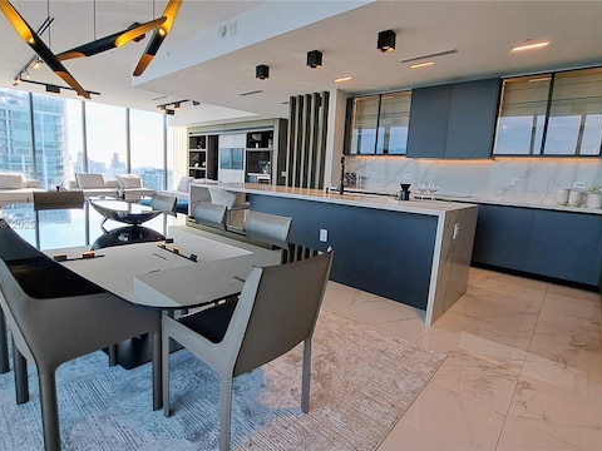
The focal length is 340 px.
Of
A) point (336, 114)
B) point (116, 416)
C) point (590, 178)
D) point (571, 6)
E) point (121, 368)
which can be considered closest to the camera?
point (116, 416)

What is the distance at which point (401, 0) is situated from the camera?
2.37 m

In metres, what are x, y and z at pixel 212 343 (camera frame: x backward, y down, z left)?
(-1.22, 0.44, 0.33)

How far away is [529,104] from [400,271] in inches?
114

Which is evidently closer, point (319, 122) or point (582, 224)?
point (582, 224)

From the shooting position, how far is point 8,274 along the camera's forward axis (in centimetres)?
96

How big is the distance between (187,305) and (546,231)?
4.10 m

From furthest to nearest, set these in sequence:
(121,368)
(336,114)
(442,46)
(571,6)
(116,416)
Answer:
(336,114), (442,46), (571,6), (121,368), (116,416)

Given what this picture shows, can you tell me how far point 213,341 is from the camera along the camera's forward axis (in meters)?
1.29

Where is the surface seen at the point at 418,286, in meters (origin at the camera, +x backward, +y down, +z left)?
(-2.88, 0.51, -0.96)

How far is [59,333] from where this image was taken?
111 centimetres

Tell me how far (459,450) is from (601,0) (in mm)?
2968

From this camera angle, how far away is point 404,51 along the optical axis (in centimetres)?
338

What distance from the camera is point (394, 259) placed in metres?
2.99

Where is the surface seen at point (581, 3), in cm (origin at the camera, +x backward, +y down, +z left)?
(-247, -153, -192)

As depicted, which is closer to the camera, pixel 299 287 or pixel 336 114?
pixel 299 287

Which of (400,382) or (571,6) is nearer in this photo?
(400,382)

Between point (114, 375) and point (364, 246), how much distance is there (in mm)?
2220

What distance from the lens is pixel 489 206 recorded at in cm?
417

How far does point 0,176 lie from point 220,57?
6762 mm

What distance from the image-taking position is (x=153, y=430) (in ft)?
4.56

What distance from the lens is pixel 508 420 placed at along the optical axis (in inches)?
66.4

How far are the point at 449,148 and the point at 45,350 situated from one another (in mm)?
4660
